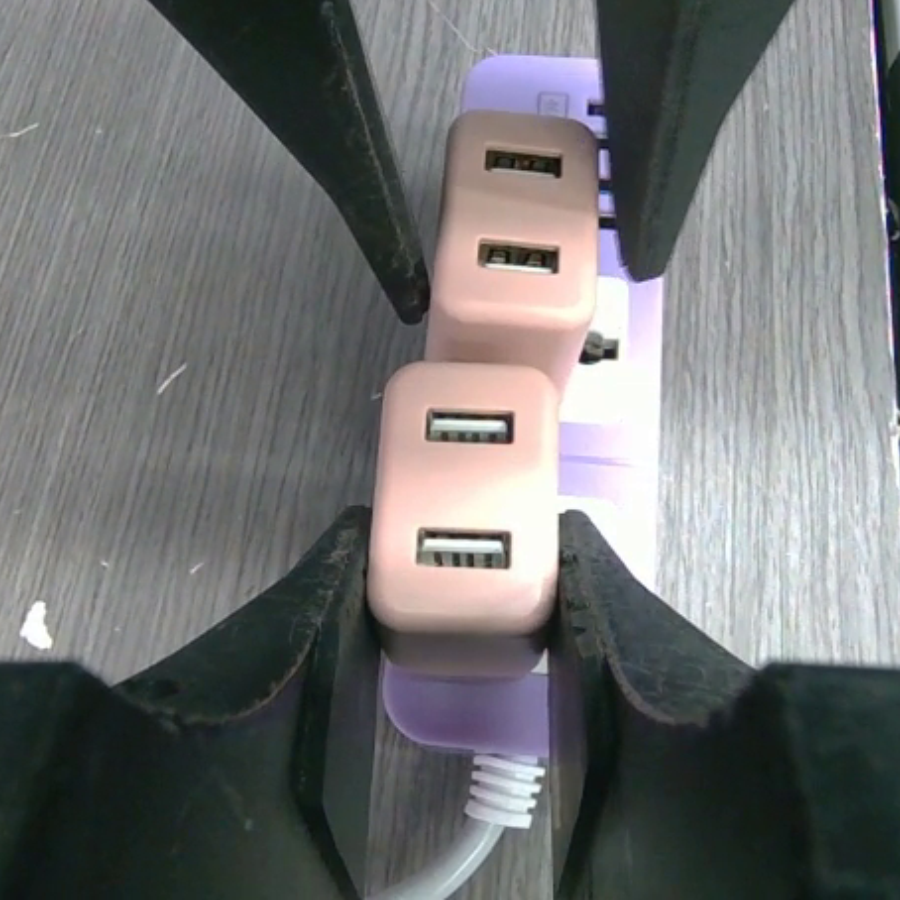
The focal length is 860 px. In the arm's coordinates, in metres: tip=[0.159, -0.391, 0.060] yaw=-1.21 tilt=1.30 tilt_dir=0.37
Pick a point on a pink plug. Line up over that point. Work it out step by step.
Pink plug: at (466, 514)
Spot straight below the gripper: (458, 532)
Gap right in the picture ~ 0.003 m
Gap up in the picture ~ -0.008 m (measured in the arm's xy plane; from this camera angle, the point appears above the landing spot)
Picture right, in the arm's axes = (cos(yaw), sin(yaw)) = (cos(-1.21), sin(-1.21)) = (0.353, -0.936)
Picture up, in the arm's axes = (-sin(yaw), cos(yaw)) = (0.936, 0.353)
Move = gap right * picture right + gap up * picture up = 0.003 * (0.353, -0.936) + (-0.008) * (0.936, 0.353) = (-0.006, -0.006) m
New position = tip + move = (0.159, -0.391) + (-0.006, -0.006) = (0.153, -0.397) m
Length of the move = sqrt((-0.006)**2 + (-0.006)**2) = 0.008 m
Lined up to begin with (within 0.02 m)? 0.008 < 0.02, so yes
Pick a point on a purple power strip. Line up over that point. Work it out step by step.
Purple power strip: at (530, 84)
Spot straight below the gripper: (458, 532)
Gap right in the picture ~ 0.016 m
Gap up in the picture ~ 0.110 m
Picture right, in the arm's axes = (cos(yaw), sin(yaw)) = (cos(-1.21), sin(-1.21)) = (0.353, -0.936)
Picture up, in the arm's axes = (-sin(yaw), cos(yaw)) = (0.936, 0.353)
Move = gap right * picture right + gap up * picture up = 0.016 * (0.353, -0.936) + 0.110 * (0.936, 0.353) = (0.109, 0.024) m
New position = tip + move = (0.159, -0.391) + (0.109, 0.024) = (0.268, -0.367) m
Length of the move = sqrt(0.109**2 + 0.024**2) = 0.112 m
Lined up to begin with (within 0.02 m)? 0.112 >= 0.02, so no
